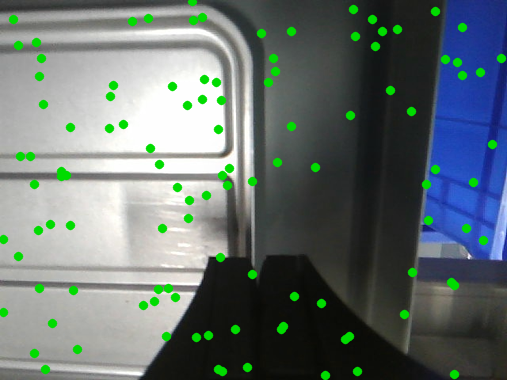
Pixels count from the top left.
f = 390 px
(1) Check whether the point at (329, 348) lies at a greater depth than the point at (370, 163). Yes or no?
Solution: No
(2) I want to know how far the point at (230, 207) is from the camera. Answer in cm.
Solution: 14.7
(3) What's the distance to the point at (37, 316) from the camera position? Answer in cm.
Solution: 16.6
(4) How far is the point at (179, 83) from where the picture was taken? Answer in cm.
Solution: 13.5
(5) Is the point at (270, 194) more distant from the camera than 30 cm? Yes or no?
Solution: No
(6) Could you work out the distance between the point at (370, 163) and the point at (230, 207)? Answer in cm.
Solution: 5.5
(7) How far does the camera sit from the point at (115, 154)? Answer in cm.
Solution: 14.4
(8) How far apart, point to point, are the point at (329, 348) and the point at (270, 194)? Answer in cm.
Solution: 8.4
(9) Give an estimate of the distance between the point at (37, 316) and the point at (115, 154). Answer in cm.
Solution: 8.1
